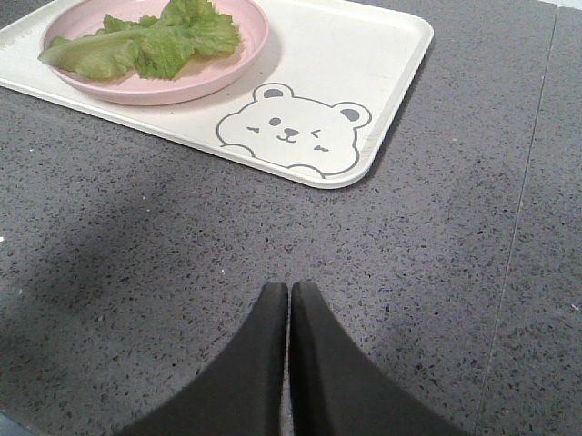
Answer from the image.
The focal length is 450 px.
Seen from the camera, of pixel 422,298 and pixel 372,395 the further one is pixel 422,298.
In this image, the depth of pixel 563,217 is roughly 0.294m.
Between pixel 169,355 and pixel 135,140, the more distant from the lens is pixel 135,140.
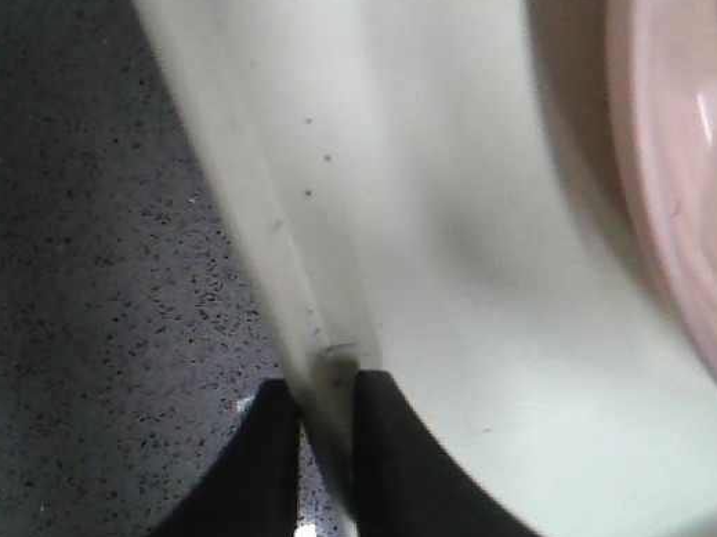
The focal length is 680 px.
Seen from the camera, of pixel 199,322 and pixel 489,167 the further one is pixel 199,322.
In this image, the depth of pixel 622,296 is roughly 0.148m.
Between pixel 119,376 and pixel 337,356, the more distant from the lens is pixel 119,376.
